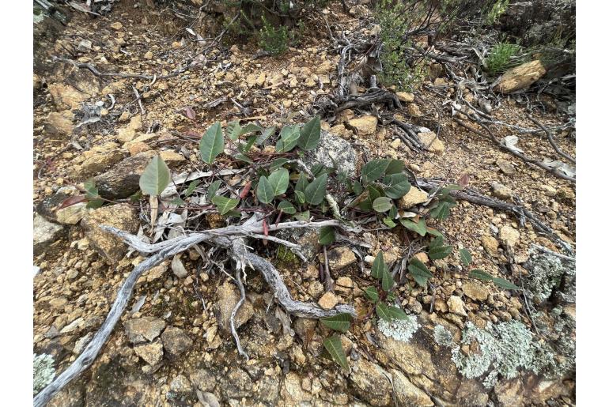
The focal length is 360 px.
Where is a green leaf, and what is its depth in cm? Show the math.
Position in the image: (211, 144)
Opposite edges: (206, 163), (217, 122)
Apparent size = √((217 - 206)² + (163 - 122)²) = 42 px
Physical size ≈ 8.2 cm
Depth = focal length × physical size / apparent size = 360 × 8.2 / 42 = 70.3 cm
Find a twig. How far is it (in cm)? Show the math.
Position in the image: (551, 139)
Opposite edges: (529, 114), (573, 163)
Apparent size = √((573 - 529)² + (163 - 114)²) = 66 px
Physical size ≈ 17.0 cm
Depth = focal length × physical size / apparent size = 360 × 17.0 / 66 = 92.7 cm
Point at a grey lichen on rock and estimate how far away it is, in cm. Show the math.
Position in the image: (497, 351)
Opposite edges: (436, 340), (553, 356)
Apparent size = √((553 - 436)² + (356 - 340)²) = 118 px
Physical size ≈ 19.9 cm
Depth = focal length × physical size / apparent size = 360 × 19.9 / 118 = 60.7 cm
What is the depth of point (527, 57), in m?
1.047
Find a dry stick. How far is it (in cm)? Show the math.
Position in the image: (500, 206)
Opposite edges: (417, 179), (573, 252)
Apparent size = √((573 - 417)² + (252 - 179)²) = 172 px
Physical size ≈ 37.6 cm
Depth = focal length × physical size / apparent size = 360 × 37.6 / 172 = 78.7 cm
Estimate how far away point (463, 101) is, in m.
1.009
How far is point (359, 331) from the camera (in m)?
0.614
